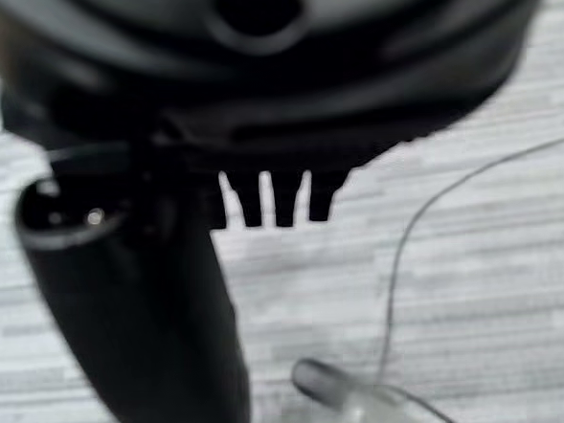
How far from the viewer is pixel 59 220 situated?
6.2 centimetres

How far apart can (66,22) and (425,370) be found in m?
0.706

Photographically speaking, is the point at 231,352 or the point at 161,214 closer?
the point at 161,214

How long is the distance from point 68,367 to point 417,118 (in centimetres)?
88.2

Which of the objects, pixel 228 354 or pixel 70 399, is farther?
pixel 70 399

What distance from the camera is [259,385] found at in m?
0.597

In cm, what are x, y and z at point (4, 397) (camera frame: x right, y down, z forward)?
(-67.7, 45.3, 66.4)

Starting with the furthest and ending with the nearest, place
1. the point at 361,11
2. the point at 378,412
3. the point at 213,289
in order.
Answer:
the point at 378,412 > the point at 213,289 > the point at 361,11

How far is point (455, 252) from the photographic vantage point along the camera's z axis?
655 mm

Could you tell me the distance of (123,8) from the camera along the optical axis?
46 mm

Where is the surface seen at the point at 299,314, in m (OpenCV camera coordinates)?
(0.039, 0.233, 0.639)

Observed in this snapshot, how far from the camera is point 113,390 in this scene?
0.070 meters

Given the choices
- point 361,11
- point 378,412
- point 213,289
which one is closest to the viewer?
point 361,11

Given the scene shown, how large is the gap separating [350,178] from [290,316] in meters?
0.369

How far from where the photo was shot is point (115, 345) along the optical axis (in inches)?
2.50

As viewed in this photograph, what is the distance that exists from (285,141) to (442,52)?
0.117 feet

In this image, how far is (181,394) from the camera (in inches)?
2.97

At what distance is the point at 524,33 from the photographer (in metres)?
0.068

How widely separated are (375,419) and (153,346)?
24.70 inches

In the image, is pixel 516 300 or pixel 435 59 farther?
pixel 516 300

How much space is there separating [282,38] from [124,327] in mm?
67

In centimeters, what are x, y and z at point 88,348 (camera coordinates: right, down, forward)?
(-4.4, 3.1, 6.3)

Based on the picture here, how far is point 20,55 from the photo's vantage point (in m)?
0.050
